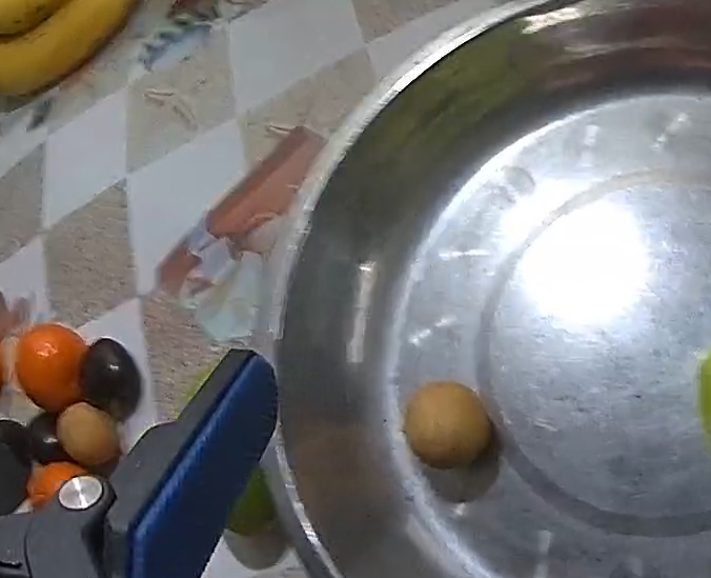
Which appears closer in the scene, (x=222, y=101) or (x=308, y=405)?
(x=308, y=405)

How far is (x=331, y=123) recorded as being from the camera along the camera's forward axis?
25.3cm

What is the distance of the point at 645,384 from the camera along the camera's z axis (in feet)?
0.57

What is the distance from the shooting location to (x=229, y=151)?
0.900 feet

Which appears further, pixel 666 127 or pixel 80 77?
pixel 80 77

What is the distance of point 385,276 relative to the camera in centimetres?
21.6

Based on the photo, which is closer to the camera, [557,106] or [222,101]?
[557,106]

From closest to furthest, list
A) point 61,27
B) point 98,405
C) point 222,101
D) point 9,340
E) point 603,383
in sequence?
point 603,383 < point 98,405 < point 222,101 < point 9,340 < point 61,27

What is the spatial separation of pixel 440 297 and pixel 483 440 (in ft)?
0.17

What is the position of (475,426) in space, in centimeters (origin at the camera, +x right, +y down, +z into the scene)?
(3.2, 3.9, 17.6)

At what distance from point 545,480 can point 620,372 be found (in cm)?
3.9

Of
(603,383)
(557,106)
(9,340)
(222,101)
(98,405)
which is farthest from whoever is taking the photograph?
(9,340)

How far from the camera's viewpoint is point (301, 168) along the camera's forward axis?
0.829 ft

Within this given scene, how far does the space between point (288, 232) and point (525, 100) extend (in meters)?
0.09

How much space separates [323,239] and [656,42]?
12.8 cm

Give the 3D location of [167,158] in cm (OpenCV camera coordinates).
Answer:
(-9.0, -5.7, 29.1)

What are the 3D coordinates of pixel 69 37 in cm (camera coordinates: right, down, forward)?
(-18.0, -13.7, 34.1)

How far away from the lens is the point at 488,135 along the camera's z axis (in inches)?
8.35

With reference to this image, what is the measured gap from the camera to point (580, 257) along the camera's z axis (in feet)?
0.64

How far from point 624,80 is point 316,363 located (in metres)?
0.14

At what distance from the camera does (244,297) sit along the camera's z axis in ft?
0.81

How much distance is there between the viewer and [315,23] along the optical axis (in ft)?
0.90

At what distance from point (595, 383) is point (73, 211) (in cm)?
26.3
